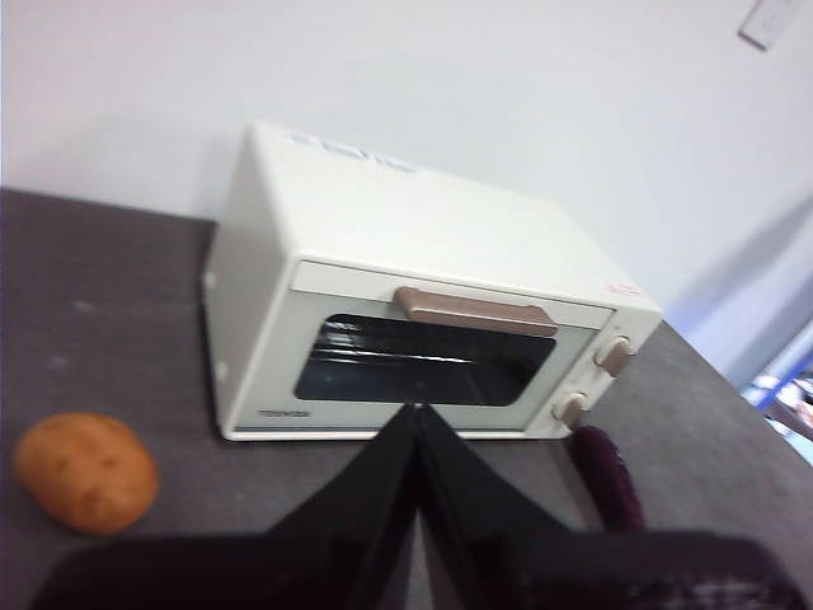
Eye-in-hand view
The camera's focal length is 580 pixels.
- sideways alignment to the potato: left by 20.0cm
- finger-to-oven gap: 26.2cm
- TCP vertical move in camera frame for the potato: down
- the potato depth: 35.1cm
